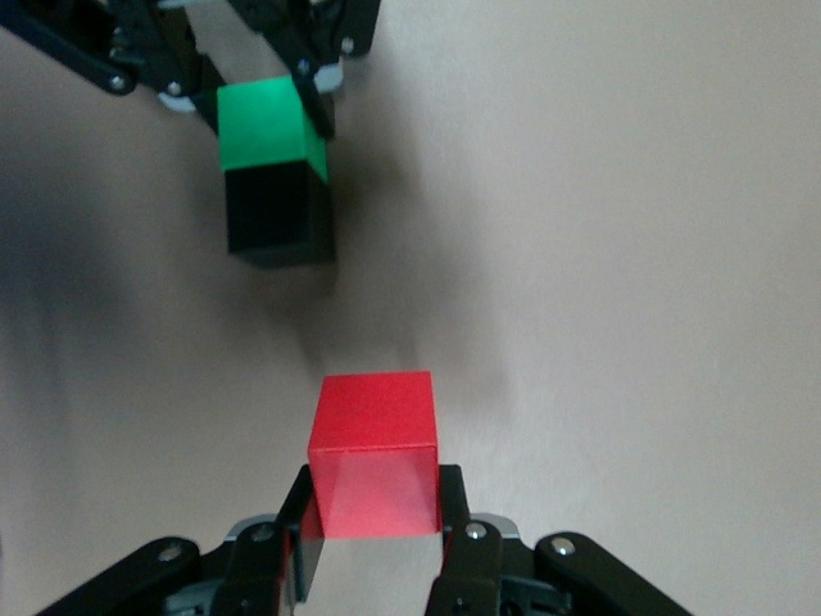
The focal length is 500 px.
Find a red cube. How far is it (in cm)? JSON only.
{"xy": [373, 449], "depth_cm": 12.7}
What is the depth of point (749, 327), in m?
0.222
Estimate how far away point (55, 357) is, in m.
0.234
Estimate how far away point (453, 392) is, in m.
0.227
